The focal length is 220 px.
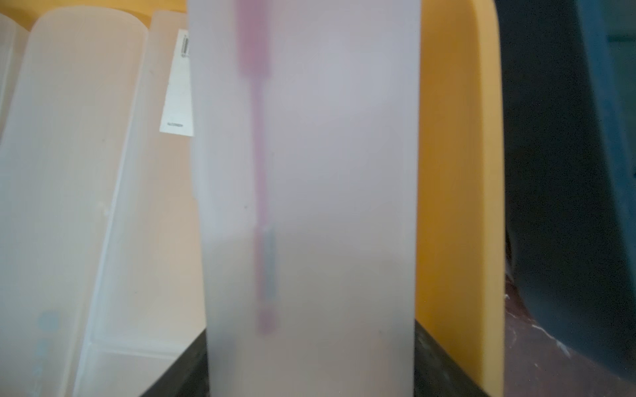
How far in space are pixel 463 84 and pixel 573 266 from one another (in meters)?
0.085

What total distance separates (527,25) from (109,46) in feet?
0.726

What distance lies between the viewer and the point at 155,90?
0.123 meters

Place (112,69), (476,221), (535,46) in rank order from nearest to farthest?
(476,221) < (535,46) < (112,69)

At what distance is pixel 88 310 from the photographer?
0.114 m

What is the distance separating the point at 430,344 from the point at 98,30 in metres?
0.220

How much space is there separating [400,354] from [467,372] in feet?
0.071

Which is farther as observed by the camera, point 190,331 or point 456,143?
point 190,331

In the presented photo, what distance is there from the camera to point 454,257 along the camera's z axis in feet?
0.281

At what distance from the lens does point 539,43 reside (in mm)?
101

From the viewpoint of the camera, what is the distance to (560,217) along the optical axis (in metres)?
0.097

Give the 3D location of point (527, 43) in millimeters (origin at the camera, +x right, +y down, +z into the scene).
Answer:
(103, -68, 107)

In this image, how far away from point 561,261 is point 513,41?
0.339 ft

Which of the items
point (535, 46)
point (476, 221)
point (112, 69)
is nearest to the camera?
point (476, 221)

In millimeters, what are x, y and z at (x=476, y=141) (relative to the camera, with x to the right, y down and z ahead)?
(60, -19, 81)

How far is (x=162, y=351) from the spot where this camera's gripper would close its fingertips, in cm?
8.1

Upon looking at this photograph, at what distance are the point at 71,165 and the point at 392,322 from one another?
6.94 inches

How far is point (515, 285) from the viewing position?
136mm

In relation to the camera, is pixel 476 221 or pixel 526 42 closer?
pixel 476 221

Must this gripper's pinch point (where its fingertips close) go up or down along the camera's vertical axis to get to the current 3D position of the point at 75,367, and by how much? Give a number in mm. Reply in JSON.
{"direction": "down", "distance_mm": 29}

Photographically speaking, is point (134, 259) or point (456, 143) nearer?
point (456, 143)

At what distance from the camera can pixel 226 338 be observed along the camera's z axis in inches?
3.24

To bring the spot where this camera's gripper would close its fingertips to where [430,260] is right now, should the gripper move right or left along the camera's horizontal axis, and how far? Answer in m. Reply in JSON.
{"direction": "right", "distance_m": 0.051}

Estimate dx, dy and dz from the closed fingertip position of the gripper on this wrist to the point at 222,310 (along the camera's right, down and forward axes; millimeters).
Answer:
(-34, -12, -14)

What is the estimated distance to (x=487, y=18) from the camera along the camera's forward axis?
84 millimetres

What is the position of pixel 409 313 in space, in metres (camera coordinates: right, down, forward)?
(0.036, 0.040, 0.081)

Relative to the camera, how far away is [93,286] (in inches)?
4.52
